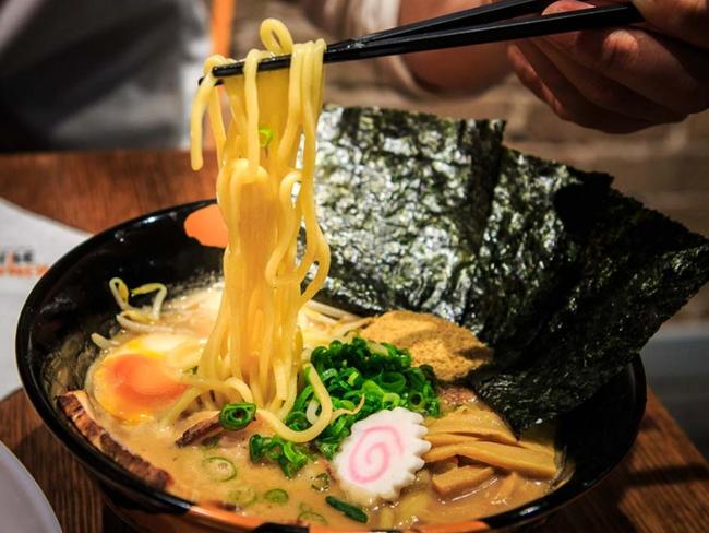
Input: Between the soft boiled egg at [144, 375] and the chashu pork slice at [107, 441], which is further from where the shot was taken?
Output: The soft boiled egg
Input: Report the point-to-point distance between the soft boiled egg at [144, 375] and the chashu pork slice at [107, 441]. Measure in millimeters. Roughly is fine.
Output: Approx. 73 mm
